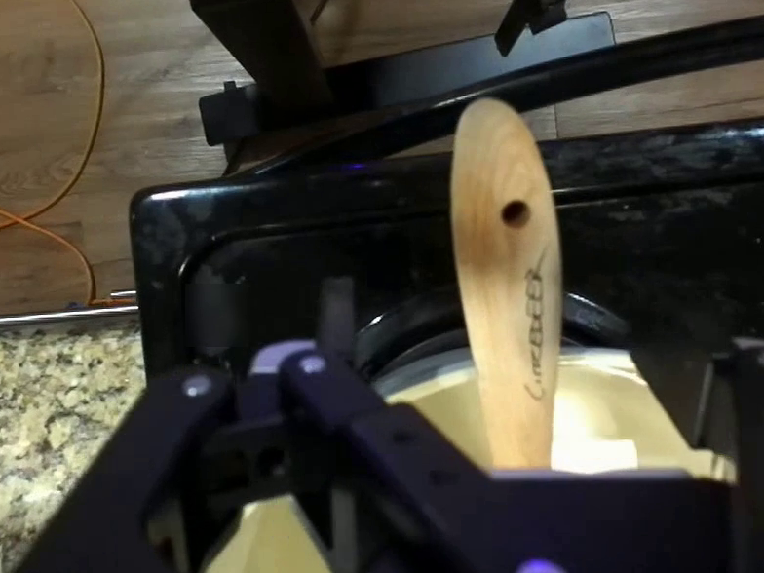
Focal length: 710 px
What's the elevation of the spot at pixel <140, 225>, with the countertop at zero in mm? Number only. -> 67
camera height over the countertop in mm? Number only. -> 371
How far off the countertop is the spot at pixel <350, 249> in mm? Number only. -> 63
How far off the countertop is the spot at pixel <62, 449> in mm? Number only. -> 0
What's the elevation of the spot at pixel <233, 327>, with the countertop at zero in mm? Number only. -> 60
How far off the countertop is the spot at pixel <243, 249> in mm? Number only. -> 63
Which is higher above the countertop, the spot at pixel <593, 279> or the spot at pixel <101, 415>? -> spot at pixel <593, 279>
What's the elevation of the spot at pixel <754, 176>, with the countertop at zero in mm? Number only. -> 70
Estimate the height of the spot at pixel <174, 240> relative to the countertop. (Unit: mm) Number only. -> 68
